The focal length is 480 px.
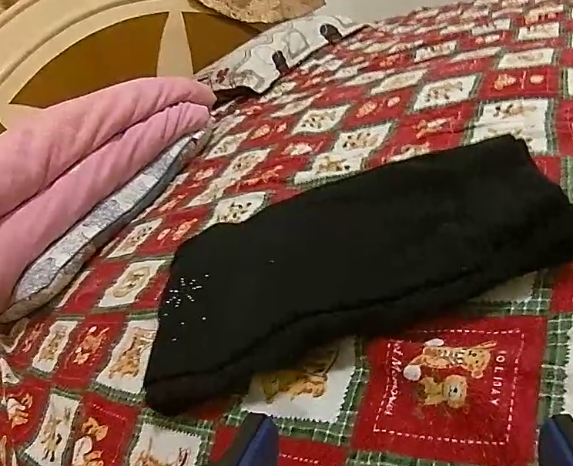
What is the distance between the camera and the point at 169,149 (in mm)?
836

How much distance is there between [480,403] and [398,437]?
44 millimetres

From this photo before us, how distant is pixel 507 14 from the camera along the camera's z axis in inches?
34.59

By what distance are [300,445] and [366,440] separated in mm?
41

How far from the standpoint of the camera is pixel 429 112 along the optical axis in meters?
0.535

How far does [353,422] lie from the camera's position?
9.11 inches

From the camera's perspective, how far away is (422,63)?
0.753 m

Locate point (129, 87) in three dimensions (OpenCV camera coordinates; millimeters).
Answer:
(-296, -266, 806)

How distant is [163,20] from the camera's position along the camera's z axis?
1297 millimetres

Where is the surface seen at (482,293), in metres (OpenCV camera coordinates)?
(0.108, 0.032, 0.244)

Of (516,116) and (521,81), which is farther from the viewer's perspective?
(521,81)

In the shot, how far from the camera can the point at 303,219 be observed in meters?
0.351

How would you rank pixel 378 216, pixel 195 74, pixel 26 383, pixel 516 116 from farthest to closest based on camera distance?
pixel 195 74, pixel 26 383, pixel 516 116, pixel 378 216

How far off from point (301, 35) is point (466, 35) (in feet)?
1.845

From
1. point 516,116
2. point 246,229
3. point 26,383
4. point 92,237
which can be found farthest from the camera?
point 92,237

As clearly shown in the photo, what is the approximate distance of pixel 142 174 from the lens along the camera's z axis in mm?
790

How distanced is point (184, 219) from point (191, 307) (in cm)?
26.7

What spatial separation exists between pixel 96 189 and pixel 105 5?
2.398 feet

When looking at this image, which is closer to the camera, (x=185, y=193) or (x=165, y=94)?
(x=185, y=193)

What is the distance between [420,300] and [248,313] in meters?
0.112

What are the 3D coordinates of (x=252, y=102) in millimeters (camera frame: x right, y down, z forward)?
(-89, -300, 1074)

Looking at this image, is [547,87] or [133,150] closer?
[547,87]

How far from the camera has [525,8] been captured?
2.941 feet
